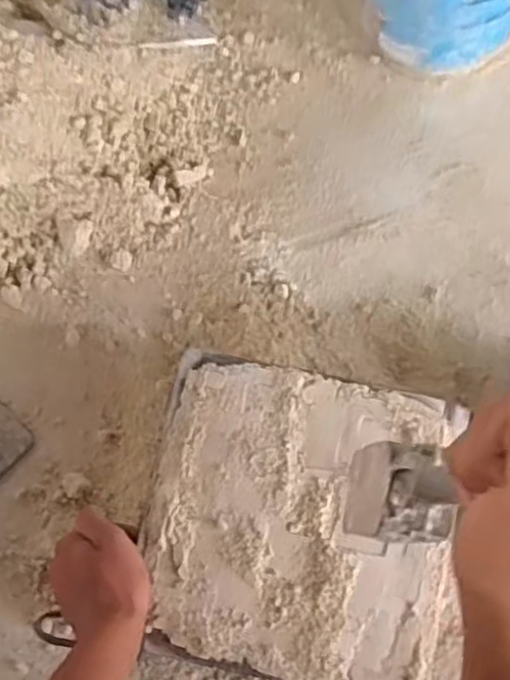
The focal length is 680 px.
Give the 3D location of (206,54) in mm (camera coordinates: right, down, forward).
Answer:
(-57, -316, 828)

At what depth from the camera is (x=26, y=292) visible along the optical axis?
0.700 m

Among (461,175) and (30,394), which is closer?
(30,394)

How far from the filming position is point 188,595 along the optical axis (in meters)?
0.494

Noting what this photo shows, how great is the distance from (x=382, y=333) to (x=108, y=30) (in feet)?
1.396

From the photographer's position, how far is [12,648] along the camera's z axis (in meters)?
0.584

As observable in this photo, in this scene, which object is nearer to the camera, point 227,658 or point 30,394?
point 227,658

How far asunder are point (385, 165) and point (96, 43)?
32.6 centimetres

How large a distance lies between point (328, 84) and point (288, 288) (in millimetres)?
264

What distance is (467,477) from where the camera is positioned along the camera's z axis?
0.281 meters

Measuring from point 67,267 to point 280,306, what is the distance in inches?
8.76

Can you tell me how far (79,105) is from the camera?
2.405ft

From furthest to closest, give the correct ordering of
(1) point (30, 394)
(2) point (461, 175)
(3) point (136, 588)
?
(2) point (461, 175), (1) point (30, 394), (3) point (136, 588)

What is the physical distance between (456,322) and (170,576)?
39.3 cm

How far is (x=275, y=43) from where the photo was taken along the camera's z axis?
33.29 inches

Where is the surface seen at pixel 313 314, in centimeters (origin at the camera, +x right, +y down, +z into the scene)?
(5.8, -2.2, 70.3)

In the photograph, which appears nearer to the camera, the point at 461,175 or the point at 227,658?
the point at 227,658

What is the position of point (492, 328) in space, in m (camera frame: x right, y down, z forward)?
(0.238, -0.007, 0.710)

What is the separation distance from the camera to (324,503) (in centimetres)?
52.0

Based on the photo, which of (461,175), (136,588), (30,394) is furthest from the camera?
(461,175)

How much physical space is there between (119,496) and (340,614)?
247 mm

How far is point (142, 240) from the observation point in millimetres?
731

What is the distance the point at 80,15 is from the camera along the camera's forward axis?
29.83 inches
